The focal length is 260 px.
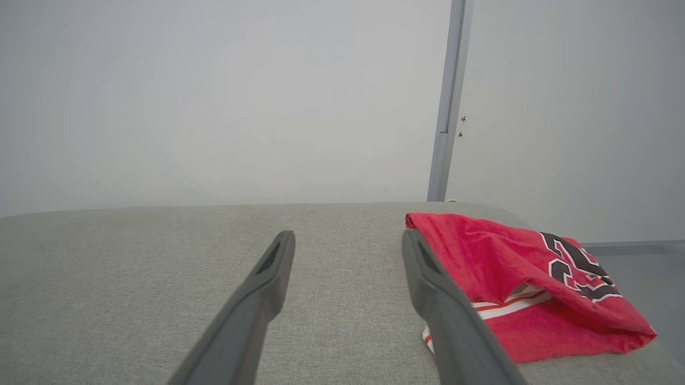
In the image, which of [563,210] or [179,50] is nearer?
[179,50]

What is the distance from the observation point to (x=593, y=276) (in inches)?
10.77

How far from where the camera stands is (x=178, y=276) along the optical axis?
11.98 inches

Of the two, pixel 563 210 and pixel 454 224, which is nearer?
pixel 454 224

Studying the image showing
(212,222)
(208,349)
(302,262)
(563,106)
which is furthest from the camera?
(563,106)

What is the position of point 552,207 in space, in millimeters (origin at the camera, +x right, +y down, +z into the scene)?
(602, 42, 748)

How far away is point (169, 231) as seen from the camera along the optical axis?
39.9 cm

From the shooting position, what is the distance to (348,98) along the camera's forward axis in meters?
0.583

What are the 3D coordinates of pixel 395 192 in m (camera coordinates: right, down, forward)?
(0.137, 0.001, 0.683)

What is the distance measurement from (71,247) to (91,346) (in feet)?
0.731

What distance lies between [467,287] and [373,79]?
1.514ft

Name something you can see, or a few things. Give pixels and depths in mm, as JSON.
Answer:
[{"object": "garment", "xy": [498, 261], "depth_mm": 261}]

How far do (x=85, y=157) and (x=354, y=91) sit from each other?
0.666 meters

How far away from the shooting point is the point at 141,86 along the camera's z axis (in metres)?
0.558

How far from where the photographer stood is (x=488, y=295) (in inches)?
10.10

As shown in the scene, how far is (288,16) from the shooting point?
510mm

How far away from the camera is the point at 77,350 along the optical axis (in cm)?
22.7

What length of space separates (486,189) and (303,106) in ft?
1.753
